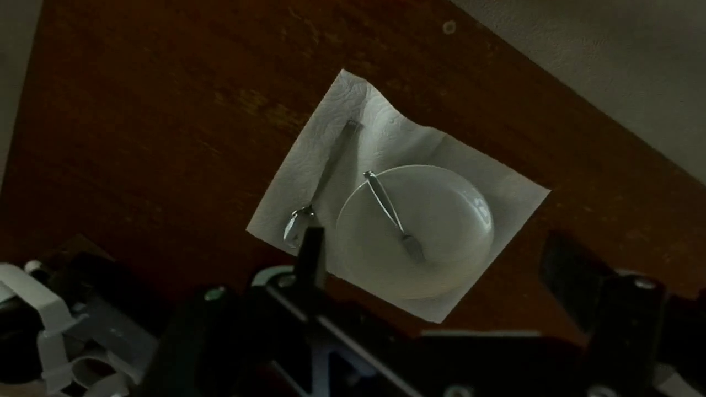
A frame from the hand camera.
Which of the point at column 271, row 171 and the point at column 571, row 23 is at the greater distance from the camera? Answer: the point at column 571, row 23
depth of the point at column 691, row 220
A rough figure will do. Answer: ~57 cm
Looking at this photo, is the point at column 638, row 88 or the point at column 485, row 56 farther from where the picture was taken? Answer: the point at column 638, row 88
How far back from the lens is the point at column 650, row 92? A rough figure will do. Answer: ~127 cm
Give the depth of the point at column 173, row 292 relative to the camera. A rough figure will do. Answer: ~66 cm
